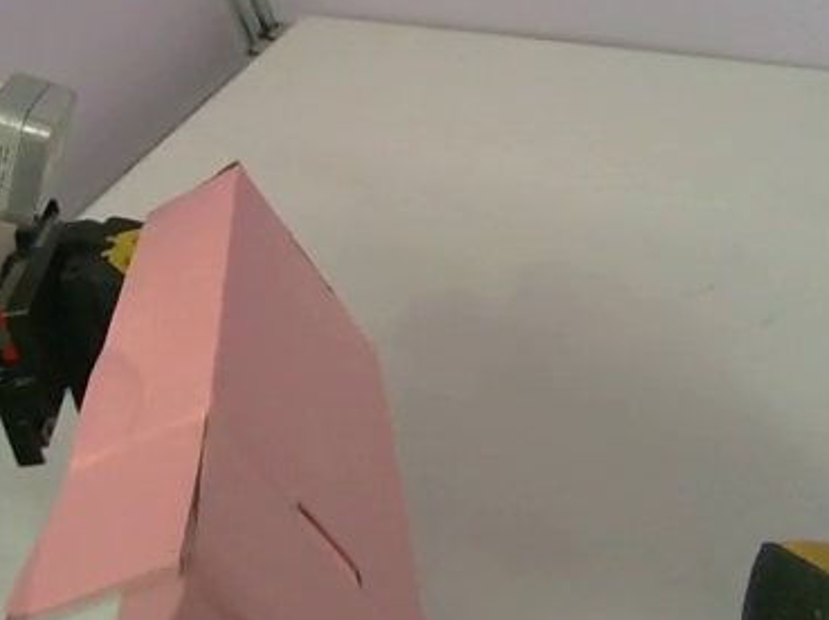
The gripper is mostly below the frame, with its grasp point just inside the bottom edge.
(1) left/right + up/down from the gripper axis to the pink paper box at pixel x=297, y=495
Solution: You'd move 0.1 in to the left and 2.9 in down.
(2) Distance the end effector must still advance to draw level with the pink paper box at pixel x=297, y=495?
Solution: About 4.0 in, forward only.
